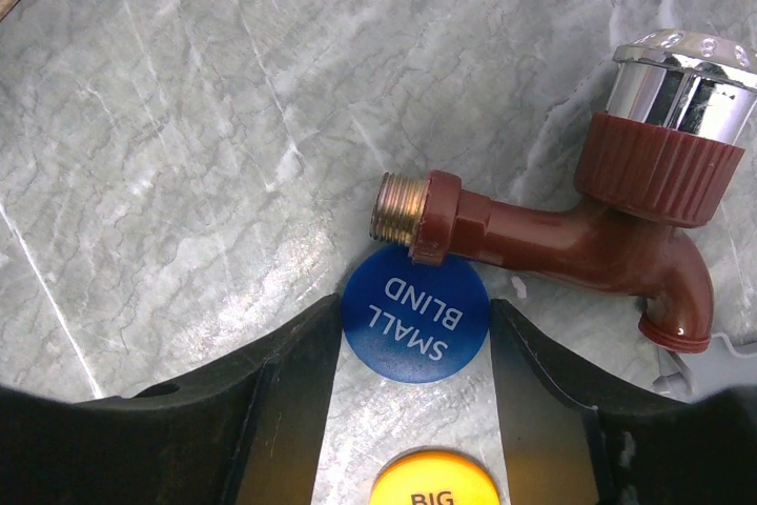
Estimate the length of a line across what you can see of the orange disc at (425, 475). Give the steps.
Actual size ~ 4.1 cm
Edge pixels: (377, 475), (491, 475)
Apparent size = 491 - 377 = 114 px
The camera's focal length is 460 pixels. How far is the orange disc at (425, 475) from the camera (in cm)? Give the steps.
Distance = focal length * actual size / apparent size = 460 * 4.1 / 114 = 16.5 cm
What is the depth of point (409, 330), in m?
0.149
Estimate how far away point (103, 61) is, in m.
0.137
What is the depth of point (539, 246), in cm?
12.6
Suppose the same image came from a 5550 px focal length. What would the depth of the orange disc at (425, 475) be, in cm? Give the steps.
Distance = focal length * actual size / apparent size = 5550 * 4.1 / 114 = 199.6 cm
